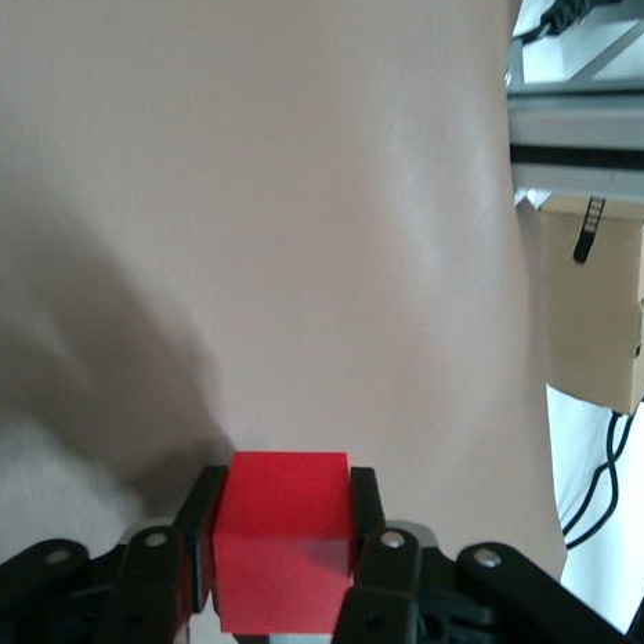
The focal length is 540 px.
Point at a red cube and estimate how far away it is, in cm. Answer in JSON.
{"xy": [281, 521], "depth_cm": 13.2}
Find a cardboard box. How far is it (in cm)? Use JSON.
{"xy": [596, 293], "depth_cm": 35.8}
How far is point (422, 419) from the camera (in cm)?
29.4
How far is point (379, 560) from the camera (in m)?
0.11
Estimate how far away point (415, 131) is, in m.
0.22
